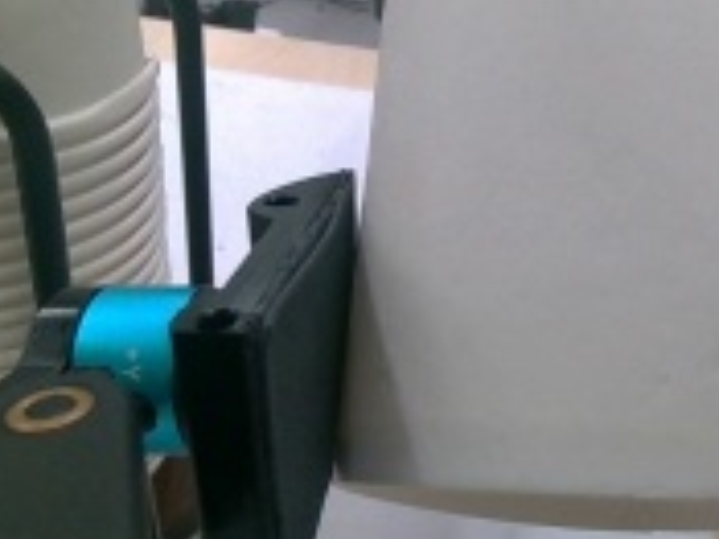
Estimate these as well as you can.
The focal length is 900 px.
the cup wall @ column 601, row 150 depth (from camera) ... 3.5 in.
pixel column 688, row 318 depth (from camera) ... 3.4 in.
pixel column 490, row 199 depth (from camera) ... 3.6 in.
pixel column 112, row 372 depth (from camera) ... 3.4 in.
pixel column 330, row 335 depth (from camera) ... 3.8 in.
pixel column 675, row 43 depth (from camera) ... 3.4 in.
